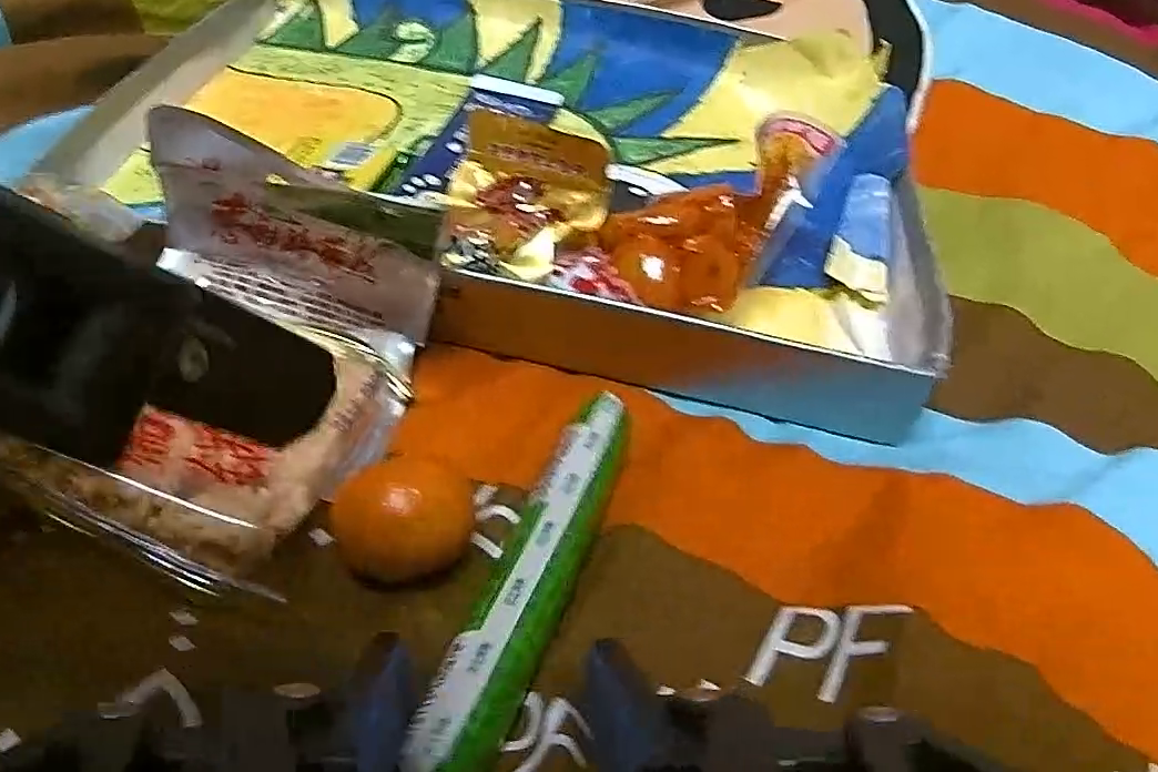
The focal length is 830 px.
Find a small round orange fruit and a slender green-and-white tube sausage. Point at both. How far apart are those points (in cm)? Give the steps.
Small round orange fruit: at (403, 517), depth ≈ 18.2 cm
Slender green-and-white tube sausage: at (528, 587), depth ≈ 17.5 cm
Gap in the image plane ≈ 3.1 cm
Depth gap = 18.2 - 17.5 = 0.7 cm
Straight-line distance = sqrt(gap in the image plane^2 + depth gap^2) = sqrt(3.1^2 + 0.7^2) = 3.2 cm
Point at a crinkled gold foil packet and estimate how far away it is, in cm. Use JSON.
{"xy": [522, 188], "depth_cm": 30.0}
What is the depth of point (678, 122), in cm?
38.1
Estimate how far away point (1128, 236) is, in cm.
30.2
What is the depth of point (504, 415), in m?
0.25
